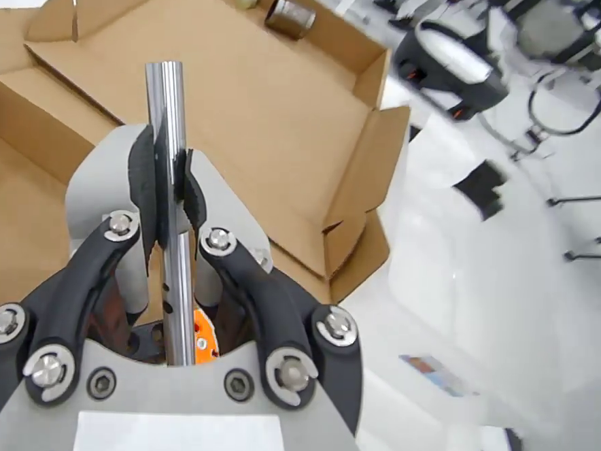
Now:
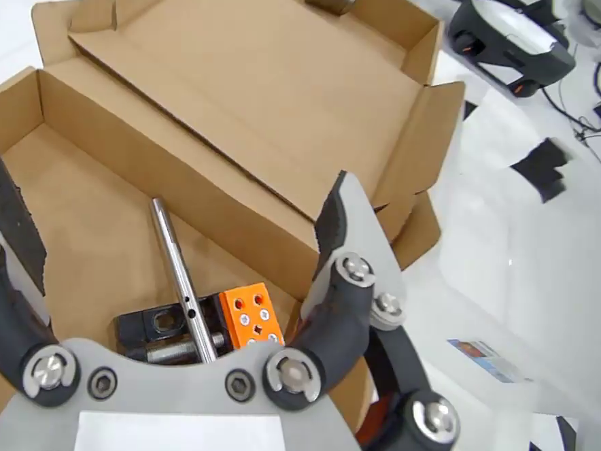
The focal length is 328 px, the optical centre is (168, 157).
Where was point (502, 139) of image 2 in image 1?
[444, 160]
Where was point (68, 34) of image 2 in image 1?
[24, 42]
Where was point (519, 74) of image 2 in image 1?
[458, 100]
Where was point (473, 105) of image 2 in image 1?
[417, 129]
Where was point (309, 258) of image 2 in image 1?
hidden
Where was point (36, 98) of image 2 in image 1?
out of view
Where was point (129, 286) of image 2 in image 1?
hidden
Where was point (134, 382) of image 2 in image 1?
on the gripper
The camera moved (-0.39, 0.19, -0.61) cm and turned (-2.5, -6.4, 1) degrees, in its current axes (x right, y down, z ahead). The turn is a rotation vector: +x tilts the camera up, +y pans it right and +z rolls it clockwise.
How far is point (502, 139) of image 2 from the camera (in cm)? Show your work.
In image 1: (444, 160)
Lens distortion: too large to triangulate
Estimated depth ≈ 47.7 cm
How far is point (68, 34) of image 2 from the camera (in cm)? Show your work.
In image 1: (24, 42)
Lens distortion: small
Corrected for the turn = (24, 42) rotated by (2.5, 6.4, -1) degrees = (62, 33)
Parallax in x = 62 − 68 = -6 px, too small to triangulate
Estimated depth ≈ 28.5 cm
